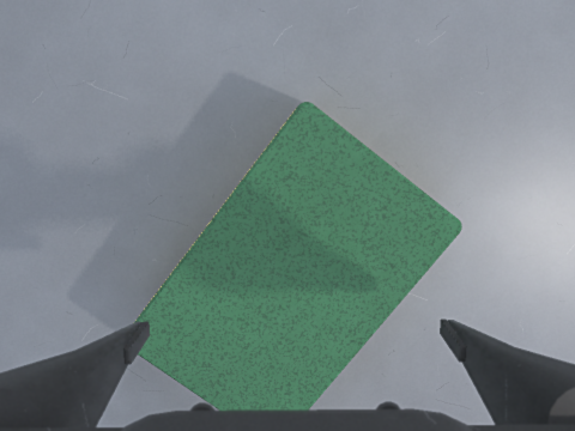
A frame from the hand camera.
So how far away from us is the spot at <528, 134> in this picture? I need it in millimetres. Answer in JSON. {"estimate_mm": 219}
So how far away from us is the sponge at <294, 271> in this picture? I need it in millimetres. Answer in JSON. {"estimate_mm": 193}
So how far away from us is the spot at <84, 230> in this picture? I need it in millimetres. Answer in JSON. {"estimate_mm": 229}
So how far away from us is the spot at <61, 344> in this picture? I need it in millimetres. Answer in JSON. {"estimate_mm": 239}
So how far away from us is the spot at <403, 378> in this picture? I need it in millimetres. Answer in JSON. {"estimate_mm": 241}
So how far away from us is the spot at <512, 55> in this picture? I need it in millimetres. Answer in JSON. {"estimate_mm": 213}
